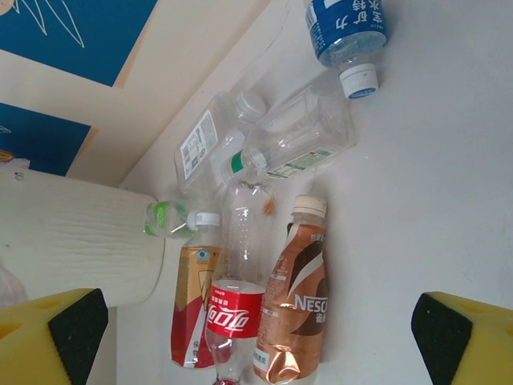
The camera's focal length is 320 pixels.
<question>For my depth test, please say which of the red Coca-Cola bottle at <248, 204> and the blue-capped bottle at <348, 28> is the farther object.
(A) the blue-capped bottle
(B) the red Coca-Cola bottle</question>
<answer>B</answer>
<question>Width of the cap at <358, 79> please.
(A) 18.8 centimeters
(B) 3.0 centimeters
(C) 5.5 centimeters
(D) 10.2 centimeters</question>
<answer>B</answer>
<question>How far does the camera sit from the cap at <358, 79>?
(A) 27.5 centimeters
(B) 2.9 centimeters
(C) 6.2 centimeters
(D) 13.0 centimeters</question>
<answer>A</answer>
